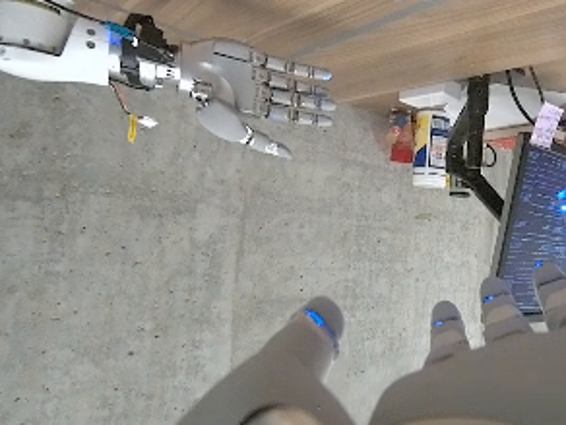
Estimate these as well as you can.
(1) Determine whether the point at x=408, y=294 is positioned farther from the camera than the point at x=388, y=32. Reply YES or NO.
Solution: YES.
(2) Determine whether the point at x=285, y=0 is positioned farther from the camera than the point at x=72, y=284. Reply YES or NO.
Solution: NO.
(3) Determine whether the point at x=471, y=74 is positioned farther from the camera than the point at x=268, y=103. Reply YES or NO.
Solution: YES.
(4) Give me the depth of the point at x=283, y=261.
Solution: It's 49.4 in away.
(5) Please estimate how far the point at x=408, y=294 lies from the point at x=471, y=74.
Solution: approx 35.3 in
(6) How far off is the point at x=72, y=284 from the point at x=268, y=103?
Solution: Somewhere around 23.7 in.
